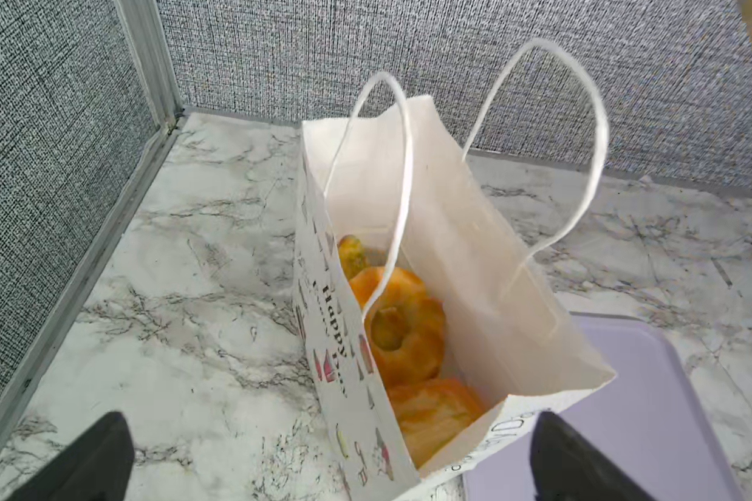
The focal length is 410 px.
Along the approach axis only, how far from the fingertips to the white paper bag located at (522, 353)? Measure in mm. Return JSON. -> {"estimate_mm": 123}
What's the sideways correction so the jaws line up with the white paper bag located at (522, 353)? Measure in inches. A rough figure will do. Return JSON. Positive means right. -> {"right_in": 5}
